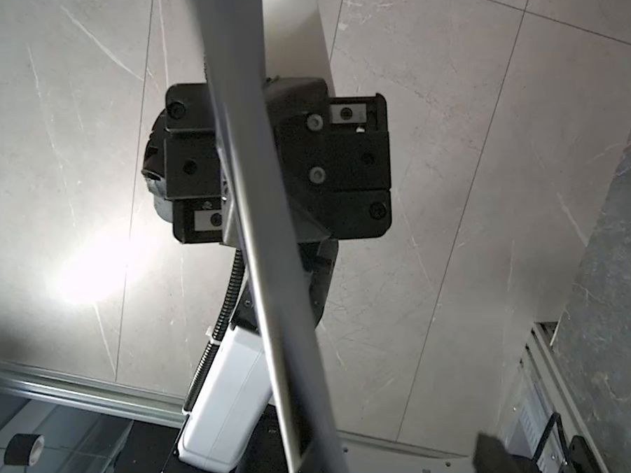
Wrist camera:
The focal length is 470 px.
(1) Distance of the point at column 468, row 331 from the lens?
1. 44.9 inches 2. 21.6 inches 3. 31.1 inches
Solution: 3
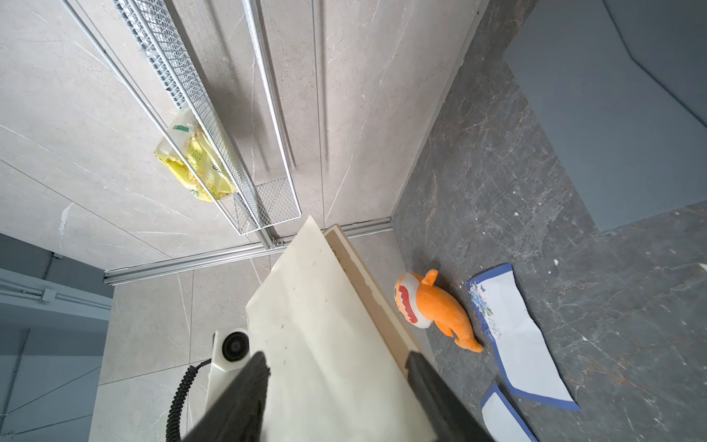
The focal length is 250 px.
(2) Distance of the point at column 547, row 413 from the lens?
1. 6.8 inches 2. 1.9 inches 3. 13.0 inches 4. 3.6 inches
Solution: 3
